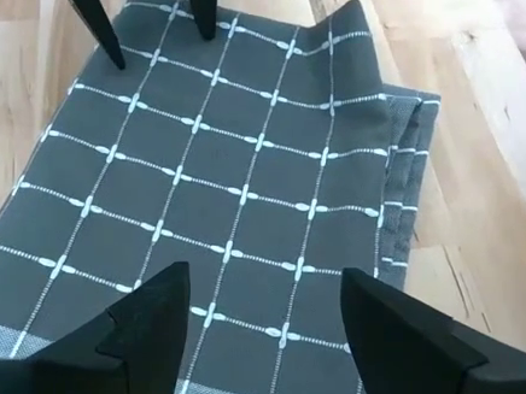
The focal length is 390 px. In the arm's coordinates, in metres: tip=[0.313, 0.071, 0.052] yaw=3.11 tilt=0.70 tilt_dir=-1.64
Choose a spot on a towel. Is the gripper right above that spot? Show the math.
Towel: pixel (218, 201)
Spot straight below the gripper: (250, 307)
Offset right in the image ≈ -0.015 m
Offset up in the image ≈ 0.053 m
Image right, in the arm's axes = (cos(yaw), sin(yaw)) = (cos(3.11), sin(3.11)) = (-1.000, 0.032)
Image up, in the arm's axes = (-sin(yaw), cos(yaw)) = (-0.032, -1.000)
Move = offset right × image right + offset up × image up = -0.015 × (-1.000, 0.032) + 0.053 × (-0.032, -1.000) = (0.013, -0.053) m
New position = tip + move = (0.313, 0.071) + (0.013, -0.053) = (0.326, 0.018) m
Distance to move = √(0.013² + (-0.053)²) = 0.055 m
Lined up (within 0.02 m)? 0.055 ≥ 0.02, so no
